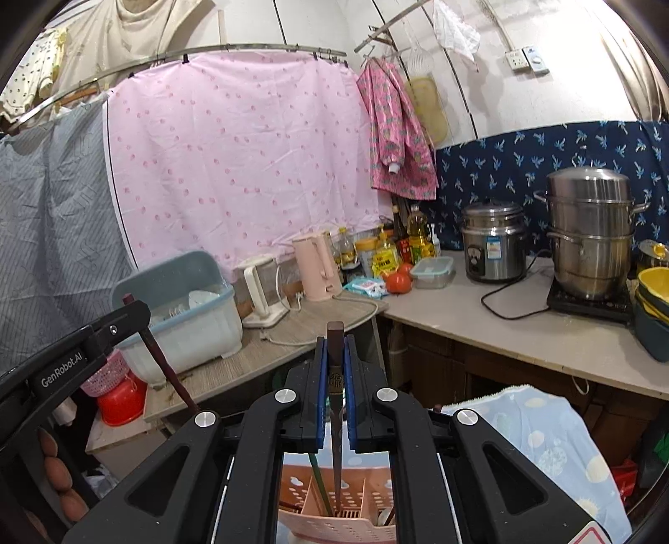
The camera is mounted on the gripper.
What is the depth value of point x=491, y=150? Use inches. 32.2in
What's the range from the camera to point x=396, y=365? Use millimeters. 1017mm
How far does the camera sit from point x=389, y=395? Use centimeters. 7.7cm
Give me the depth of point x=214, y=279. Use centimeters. 78.7cm
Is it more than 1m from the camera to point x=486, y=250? no
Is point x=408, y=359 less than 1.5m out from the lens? yes
